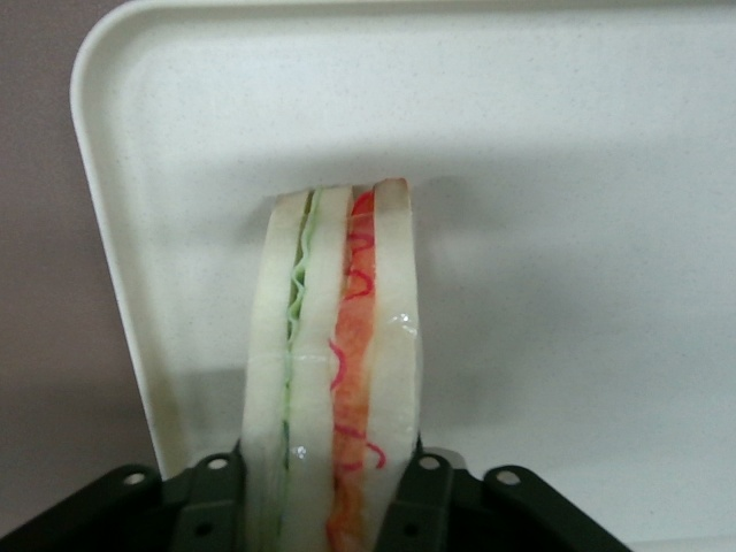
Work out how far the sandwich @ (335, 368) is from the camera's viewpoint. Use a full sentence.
The depth of the sandwich @ (335, 368) is 0.12 meters.

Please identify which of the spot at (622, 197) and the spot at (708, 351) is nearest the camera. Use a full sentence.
From the camera's viewpoint, the closer of the spot at (622, 197) and the spot at (708, 351) is the spot at (622, 197).

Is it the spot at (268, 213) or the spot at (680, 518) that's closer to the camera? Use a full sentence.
Looking at the spot at (268, 213) and the spot at (680, 518), the camera sits closer to the spot at (268, 213).

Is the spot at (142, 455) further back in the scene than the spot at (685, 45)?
yes

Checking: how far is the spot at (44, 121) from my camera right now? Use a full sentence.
The camera sees the spot at (44, 121) at a depth of 0.15 meters.

